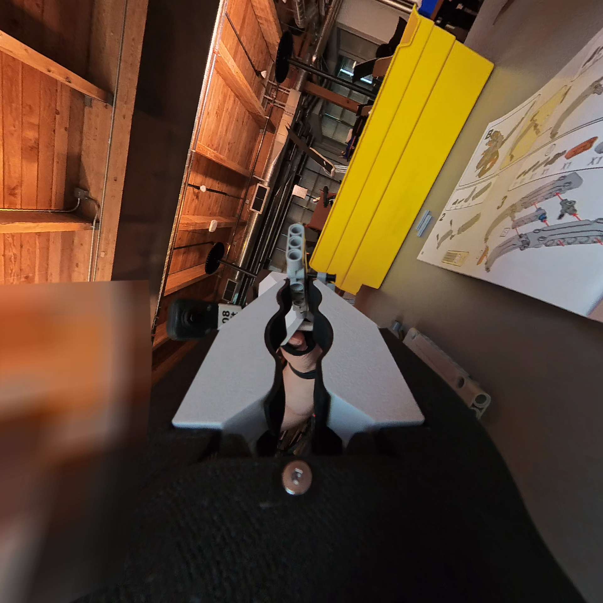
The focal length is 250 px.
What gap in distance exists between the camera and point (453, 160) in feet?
0.907

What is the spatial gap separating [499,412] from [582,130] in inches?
4.64

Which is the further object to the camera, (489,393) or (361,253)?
(361,253)

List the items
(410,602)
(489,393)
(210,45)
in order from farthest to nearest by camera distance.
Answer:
(210,45), (489,393), (410,602)

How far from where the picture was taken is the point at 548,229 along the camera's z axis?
0.099 m

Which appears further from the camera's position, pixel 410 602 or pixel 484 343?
pixel 484 343

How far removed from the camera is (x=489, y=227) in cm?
14.1

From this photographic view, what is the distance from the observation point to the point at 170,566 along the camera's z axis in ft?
0.131

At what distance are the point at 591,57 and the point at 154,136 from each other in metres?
3.258

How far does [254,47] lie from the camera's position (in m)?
4.867

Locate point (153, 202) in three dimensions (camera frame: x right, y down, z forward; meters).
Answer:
(-1.596, -1.069, 2.721)

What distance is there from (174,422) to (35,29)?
11.316ft

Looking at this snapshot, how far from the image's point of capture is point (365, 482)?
4.9 cm

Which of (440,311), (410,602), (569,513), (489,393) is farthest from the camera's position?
(440,311)

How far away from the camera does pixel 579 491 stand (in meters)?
0.072

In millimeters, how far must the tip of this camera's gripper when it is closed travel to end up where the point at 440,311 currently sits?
105

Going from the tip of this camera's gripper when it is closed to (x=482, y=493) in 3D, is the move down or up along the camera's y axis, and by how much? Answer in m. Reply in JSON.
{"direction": "down", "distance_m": 0.052}

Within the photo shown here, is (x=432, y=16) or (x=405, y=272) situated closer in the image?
(x=405, y=272)

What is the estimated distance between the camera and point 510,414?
101 millimetres

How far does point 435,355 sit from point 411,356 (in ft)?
0.265

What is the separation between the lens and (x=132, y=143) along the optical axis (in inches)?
100.13

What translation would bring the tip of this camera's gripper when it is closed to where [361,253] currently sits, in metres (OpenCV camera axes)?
(0.080, -0.050, 0.178)

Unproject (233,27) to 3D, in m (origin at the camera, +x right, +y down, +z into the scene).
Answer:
(-1.099, -4.415, 4.072)

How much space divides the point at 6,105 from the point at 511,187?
3309 millimetres

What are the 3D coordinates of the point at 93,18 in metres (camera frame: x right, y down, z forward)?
(-1.847, -2.510, 2.246)

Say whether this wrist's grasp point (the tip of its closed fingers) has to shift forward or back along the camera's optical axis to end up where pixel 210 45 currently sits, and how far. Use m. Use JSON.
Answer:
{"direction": "forward", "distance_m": 2.112}

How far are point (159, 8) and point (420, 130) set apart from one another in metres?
3.317
